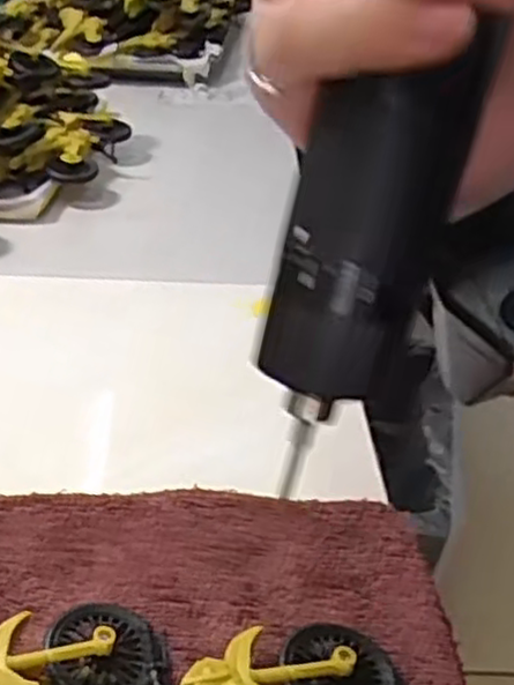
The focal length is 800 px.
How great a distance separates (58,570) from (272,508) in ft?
0.289

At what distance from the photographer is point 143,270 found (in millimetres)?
499

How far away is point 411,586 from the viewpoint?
0.293 metres

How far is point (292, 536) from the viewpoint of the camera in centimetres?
30.7

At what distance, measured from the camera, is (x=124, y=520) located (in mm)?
309

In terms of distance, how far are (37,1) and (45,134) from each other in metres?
0.330

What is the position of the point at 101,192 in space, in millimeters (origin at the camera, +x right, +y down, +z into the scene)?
(-114, -105, 580)

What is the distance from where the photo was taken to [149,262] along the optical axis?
50.9cm

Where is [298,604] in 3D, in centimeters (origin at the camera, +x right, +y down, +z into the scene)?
(1.4, 9.5, 28.6)

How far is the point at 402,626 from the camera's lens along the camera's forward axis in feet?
0.923

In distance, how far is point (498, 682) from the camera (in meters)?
1.126

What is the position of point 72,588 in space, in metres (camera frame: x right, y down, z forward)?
(-0.068, 0.091, 0.281)

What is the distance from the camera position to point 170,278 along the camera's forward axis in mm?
495

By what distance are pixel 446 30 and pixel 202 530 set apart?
201 millimetres

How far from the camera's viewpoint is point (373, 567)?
11.77 inches
